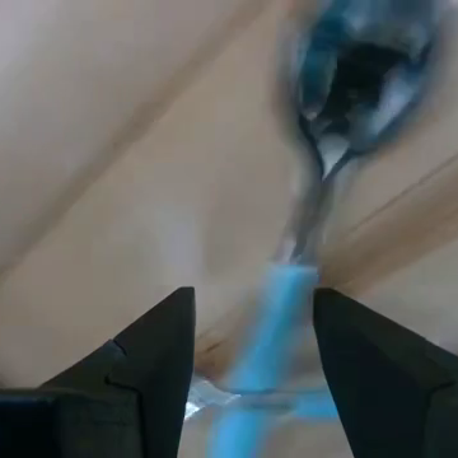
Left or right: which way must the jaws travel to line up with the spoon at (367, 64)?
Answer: Right, as far as I can tell.
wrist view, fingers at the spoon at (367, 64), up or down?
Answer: Shift up.
